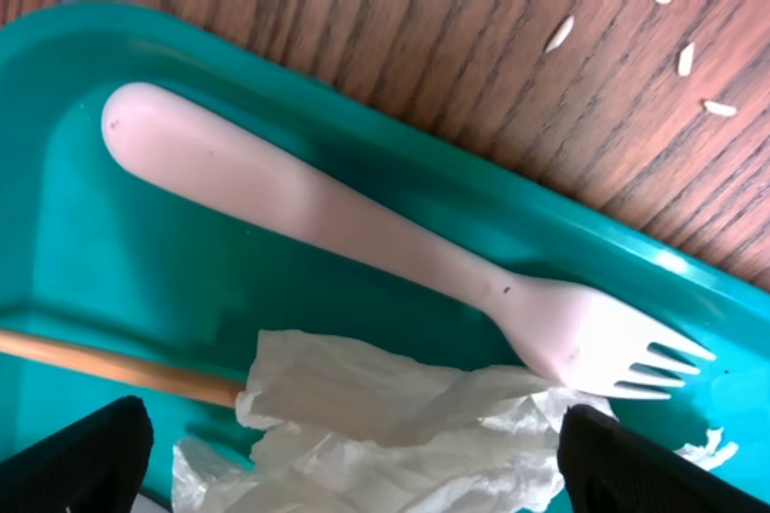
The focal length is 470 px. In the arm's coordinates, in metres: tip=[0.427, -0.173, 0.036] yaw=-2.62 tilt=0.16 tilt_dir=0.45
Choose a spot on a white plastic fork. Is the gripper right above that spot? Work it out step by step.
White plastic fork: pixel (581, 337)
Spot straight below the gripper: (369, 347)
Gap right in the picture ≈ 0.049 m
Gap up in the picture ≈ 0.009 m
Picture right, in the arm's axes = (cos(yaw), sin(yaw)) = (cos(-2.62), sin(-2.62)) = (-0.867, -0.498)
Picture up, in the arm's axes = (-sin(yaw), cos(yaw)) = (0.498, -0.867)
Move = gap right * picture right + gap up * picture up = 0.049 * (-0.867, -0.498) + 0.009 * (0.498, -0.867) = (-0.038, -0.032) m
Goal = tip + move = (0.427, -0.173) + (-0.038, -0.032) = (0.389, -0.205) m
Distance to move = sqrt((-0.038)^2 + (-0.032)^2) = 0.050 m
Lined up (within 0.02 m)? 0.050 >= 0.02, so no
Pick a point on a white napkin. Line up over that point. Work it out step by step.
White napkin: pixel (407, 436)
Spot straight below the gripper: (369, 347)
Gap right in the picture ≈ 0.011 m
Gap up in the picture ≈ -0.013 m
Picture right, in the arm's axes = (cos(yaw), sin(yaw)) = (cos(-2.62), sin(-2.62)) = (-0.867, -0.498)
Picture up, in the arm's axes = (-sin(yaw), cos(yaw)) = (0.498, -0.867)
Move = gap right * picture right + gap up * picture up = 0.011 * (-0.867, -0.498) + (-0.013) * (0.498, -0.867) = (-0.016, 0.006) m
Goal = tip + move = (0.427, -0.173) + (-0.016, 0.006) = (0.411, -0.167) m
Distance to move = sqrt((-0.016)^2 + 0.006^2) = 0.017 m
Lined up to begin with (within 0.02 m)? 0.017 < 0.02, so yes
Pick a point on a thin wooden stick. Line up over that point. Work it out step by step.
Thin wooden stick: pixel (210, 389)
Spot straight below the gripper: (369, 347)
Gap right in the picture ≈ -0.043 m
Gap up in the picture ≈ -0.017 m
Picture right, in the arm's axes = (cos(yaw), sin(yaw)) = (cos(-2.62), sin(-2.62)) = (-0.867, -0.498)
Picture up, in the arm's axes = (-sin(yaw), cos(yaw)) = (0.498, -0.867)
Move = gap right * picture right + gap up * picture up = -0.043 * (-0.867, -0.498) + (-0.017) * (0.498, -0.867) = (0.029, 0.036) m
Goal = tip + move = (0.427, -0.173) + (0.029, 0.036) = (0.456, -0.137) m
Distance to move = sqrt(0.029^2 + 0.036^2) = 0.046 m
Lined up to begin with (within 0.02 m)? 0.046 >= 0.02, so no
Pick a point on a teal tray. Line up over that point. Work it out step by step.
Teal tray: pixel (90, 261)
Spot straight below the gripper: (369, 347)
Gap right in the picture ≈ -0.081 m
Gap up in the picture ≈ 0.013 m
Picture right, in the arm's axes = (cos(yaw), sin(yaw)) = (cos(-2.62), sin(-2.62)) = (-0.867, -0.498)
Picture up, in the arm's axes = (-sin(yaw), cos(yaw)) = (0.498, -0.867)
Move = gap right * picture right + gap up * picture up = -0.081 * (-0.867, -0.498) + 0.013 * (0.498, -0.867) = (0.077, 0.029) m
Goal = tip + move = (0.427, -0.173) + (0.077, 0.029) = (0.504, -0.144) m
Distance to move = sqrt(0.077^2 + 0.029^2) = 0.082 m
Lined up to begin with (within 0.02 m)? 0.082 >= 0.02, so no
